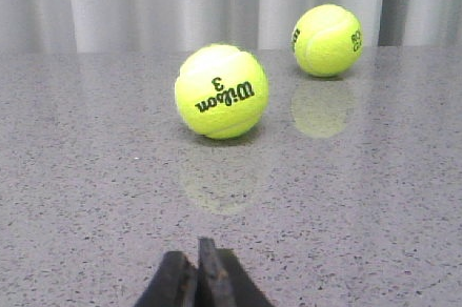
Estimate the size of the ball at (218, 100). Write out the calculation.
Real size ≈ 6.7 cm
Edges: (206, 136), (236, 47)
Size in pixels = sqrt((236 - 206)^2 + (136 - 47)^2) = 94 px
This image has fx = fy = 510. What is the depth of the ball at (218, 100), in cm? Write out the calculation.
Distance from the camera = focal length * real size / size in pixels = 510 * 6.7 / 94 = 36.4 cm
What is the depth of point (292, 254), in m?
0.26
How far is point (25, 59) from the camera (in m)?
0.65
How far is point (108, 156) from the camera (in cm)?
37.3
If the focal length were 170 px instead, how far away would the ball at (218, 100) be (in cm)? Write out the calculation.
Distance from the camera = focal length * real size / size in pixels = 170 * 6.7 / 94 = 12.1 cm
